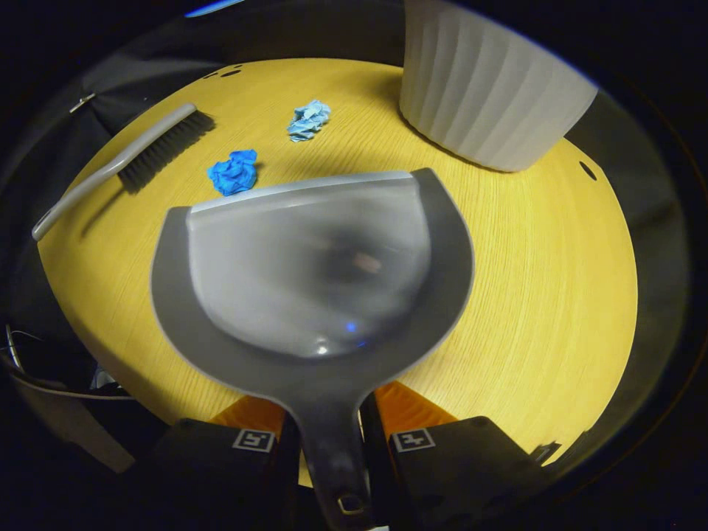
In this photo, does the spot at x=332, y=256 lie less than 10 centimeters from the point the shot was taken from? No
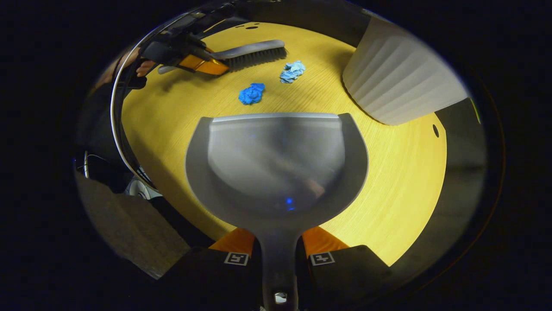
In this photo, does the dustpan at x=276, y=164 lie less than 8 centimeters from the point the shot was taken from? No
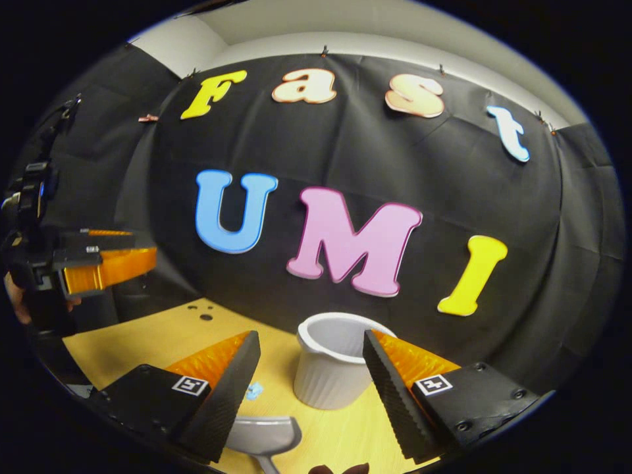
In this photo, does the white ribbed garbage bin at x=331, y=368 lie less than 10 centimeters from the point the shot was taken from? No
